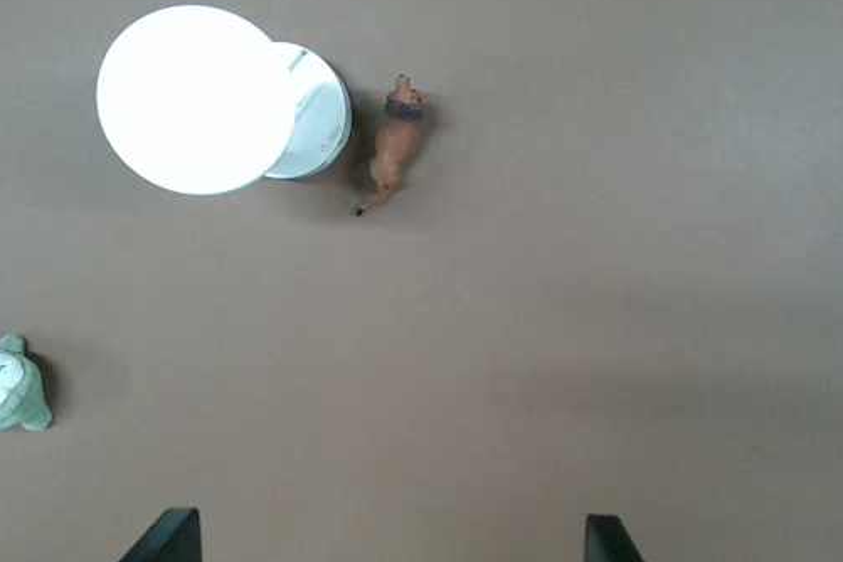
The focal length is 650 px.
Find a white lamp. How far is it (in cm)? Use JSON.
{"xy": [211, 108], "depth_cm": 39.6}
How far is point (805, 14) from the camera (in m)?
0.587
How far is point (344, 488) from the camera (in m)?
0.681
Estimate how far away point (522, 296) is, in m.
0.639
